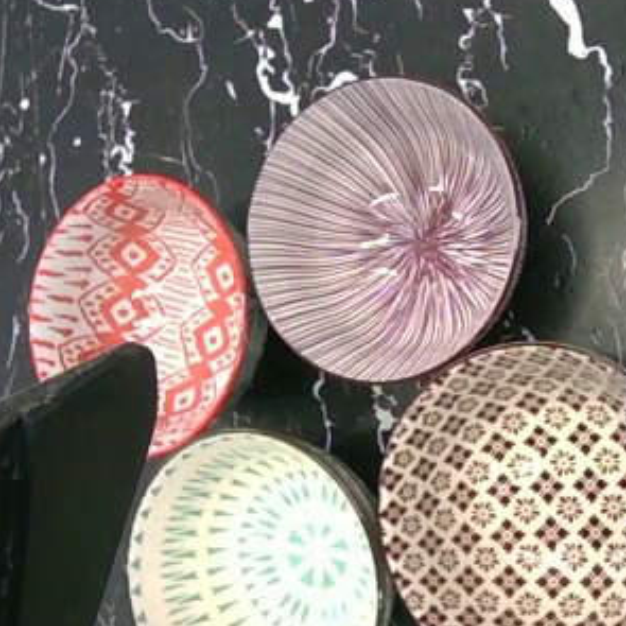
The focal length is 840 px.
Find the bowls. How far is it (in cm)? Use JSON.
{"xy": [389, 228], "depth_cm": 34.9}
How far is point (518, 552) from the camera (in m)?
0.316
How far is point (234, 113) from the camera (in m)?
0.404
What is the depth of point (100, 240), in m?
0.379
